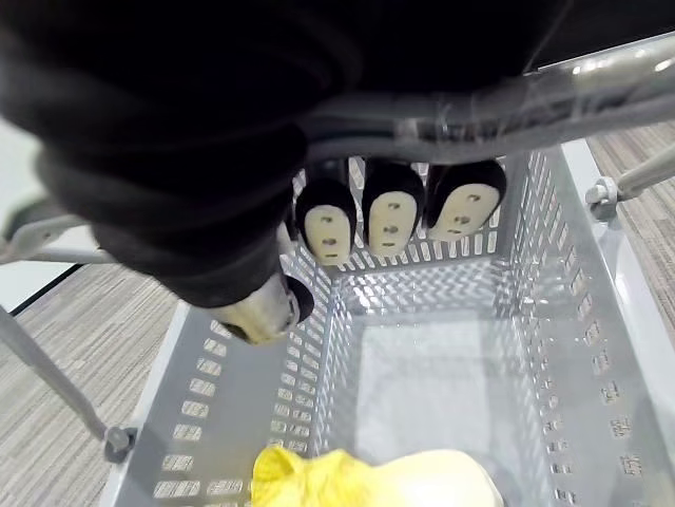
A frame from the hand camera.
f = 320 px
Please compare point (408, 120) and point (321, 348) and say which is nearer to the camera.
point (408, 120)

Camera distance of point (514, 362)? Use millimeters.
333

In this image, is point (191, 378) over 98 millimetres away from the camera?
Yes.

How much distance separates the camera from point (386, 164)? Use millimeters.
85

